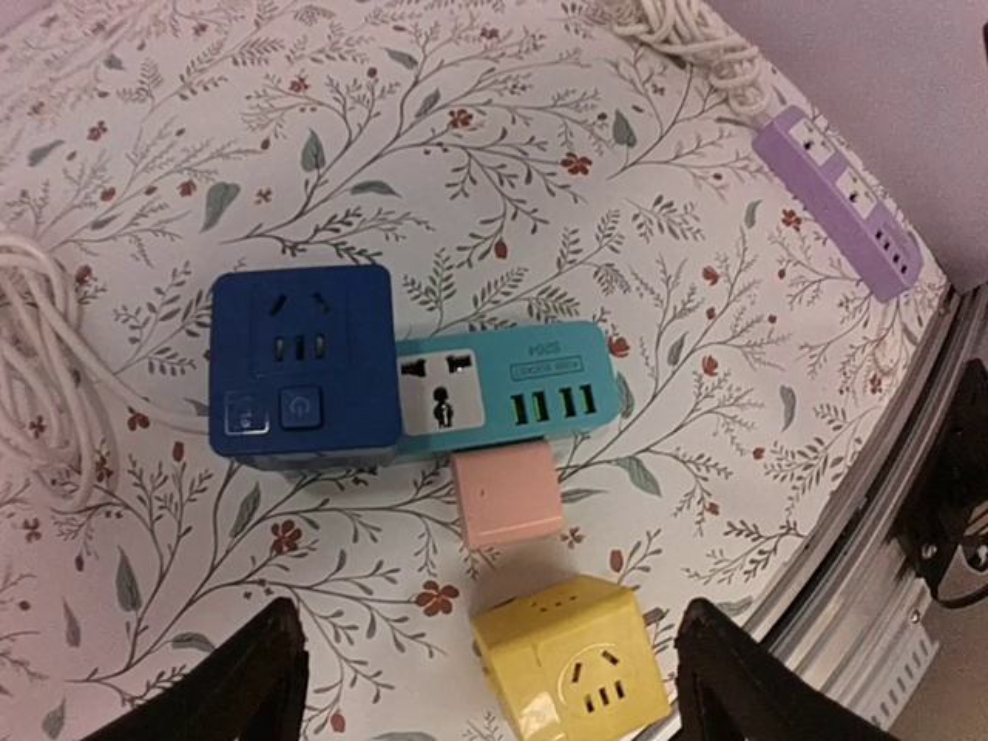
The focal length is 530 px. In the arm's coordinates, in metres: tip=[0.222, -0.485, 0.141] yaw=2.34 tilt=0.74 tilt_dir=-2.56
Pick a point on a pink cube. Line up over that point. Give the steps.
Pink cube: pixel (505, 485)
Going straight down, the gripper lands at: (437, 567)
Gap right in the image ~ 0.026 m
Gap up in the image ~ 0.036 m
Image right, in the arm's axes = (cos(yaw), sin(yaw)) = (cos(2.34), sin(2.34)) = (-0.696, 0.718)
Image up, in the arm's axes = (-sin(yaw), cos(yaw)) = (-0.718, -0.696)
Move = gap right * image right + gap up * image up = 0.026 * (-0.696, 0.718) + 0.036 * (-0.718, -0.696) = (-0.044, -0.006) m
New position = tip + move = (0.222, -0.485) + (-0.044, -0.006) = (0.178, -0.491) m
Length of the move = sqrt((-0.044)**2 + (-0.006)**2) = 0.044 m
Already lined up (within 0.02 m)? 0.044 >= 0.02, so no
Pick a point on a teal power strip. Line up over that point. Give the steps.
Teal power strip: pixel (479, 389)
Going straight down, the gripper lands at: (437, 567)
Gap right in the image ~ 0.014 m
Gap up in the image ~ 0.076 m
Image right, in the arm's axes = (cos(yaw), sin(yaw)) = (cos(2.34), sin(2.34)) = (-0.696, 0.718)
Image up, in the arm's axes = (-sin(yaw), cos(yaw)) = (-0.718, -0.696)
Move = gap right * image right + gap up * image up = 0.014 * (-0.696, 0.718) + 0.076 * (-0.718, -0.696) = (-0.064, -0.043) m
New position = tip + move = (0.222, -0.485) + (-0.064, -0.043) = (0.158, -0.528) m
Length of the move = sqrt((-0.064)**2 + (-0.043)**2) = 0.077 m
Already lined up (within 0.02 m)? 0.077 >= 0.02, so no
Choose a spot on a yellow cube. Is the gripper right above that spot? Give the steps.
Yellow cube: pixel (571, 667)
Going straight down, the gripper lands at: (437, 567)
Gap right in the image ~ 0.044 m
Gap up in the image ~ -0.033 m
Image right, in the arm's axes = (cos(yaw), sin(yaw)) = (cos(2.34), sin(2.34)) = (-0.696, 0.718)
Image up, in the arm's axes = (-sin(yaw), cos(yaw)) = (-0.718, -0.696)
Move = gap right * image right + gap up * image up = 0.044 * (-0.696, 0.718) + (-0.033) * (-0.718, -0.696) = (-0.007, 0.055) m
New position = tip + move = (0.222, -0.485) + (-0.007, 0.055) = (0.215, -0.430) m
Length of the move = sqrt((-0.007)**2 + 0.055**2) = 0.055 m
Lined up (within 0.02 m)? 0.055 >= 0.02, so no
